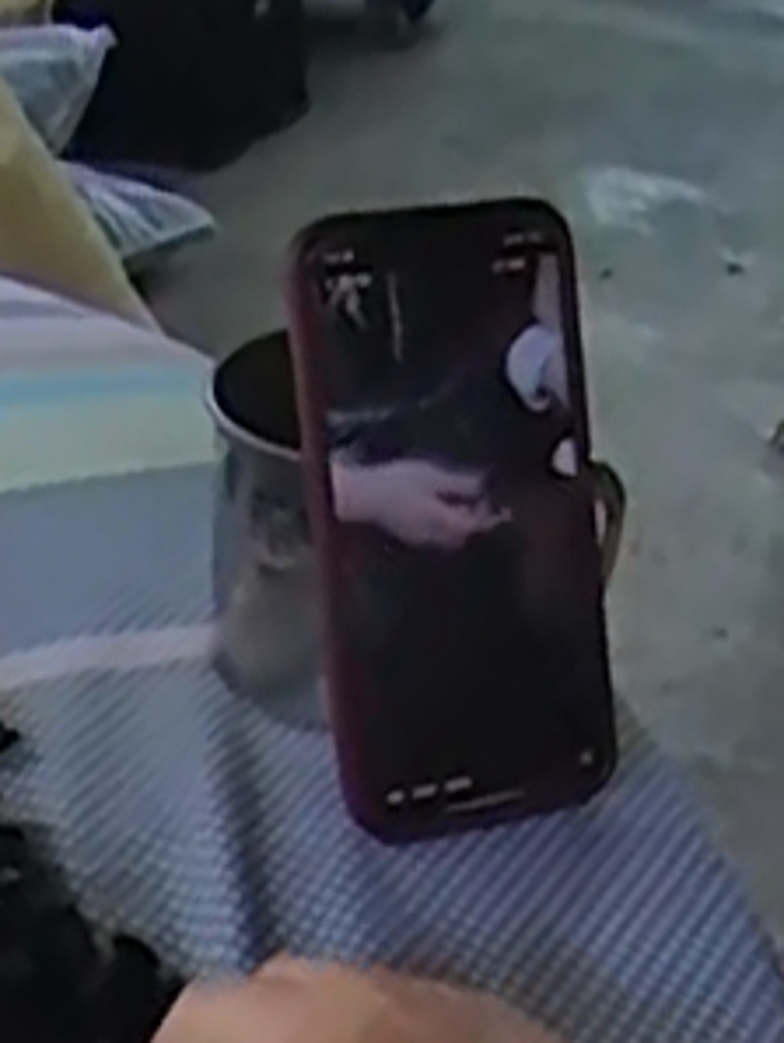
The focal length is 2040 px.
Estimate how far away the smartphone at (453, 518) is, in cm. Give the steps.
Edge pixels: (425, 203), (478, 828)
Physical size across the view ≈ 16.0 cm
Size in the image = sqrt((478 - 425)^2 + (828 - 203)^2) = 627 px
Depth = focal length * physical size / size in the image = 2040 * 16.0 / 627 = 52.1 cm
